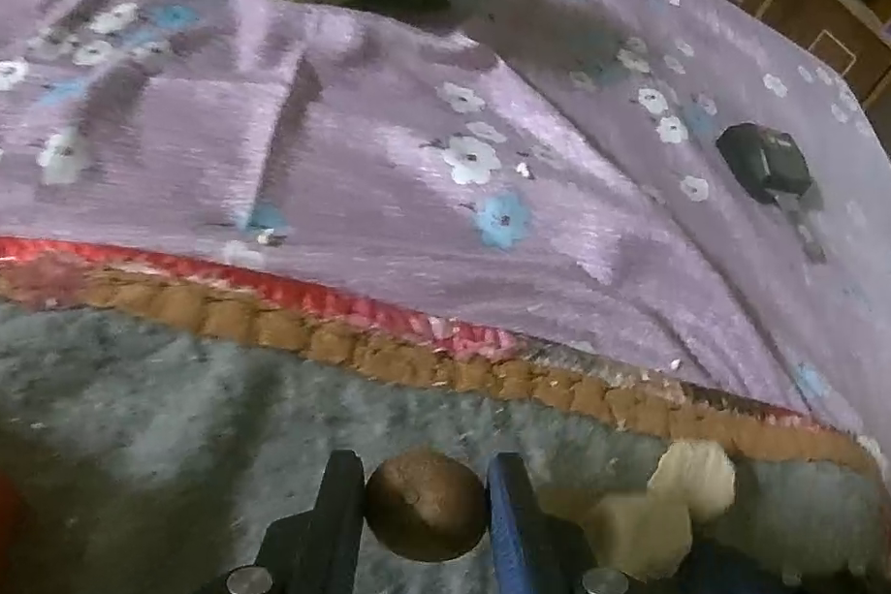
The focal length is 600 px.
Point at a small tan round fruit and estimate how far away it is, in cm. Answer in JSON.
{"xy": [427, 509], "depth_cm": 11.5}
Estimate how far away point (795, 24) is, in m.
1.032
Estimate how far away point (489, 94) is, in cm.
26.4
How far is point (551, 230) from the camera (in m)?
0.228
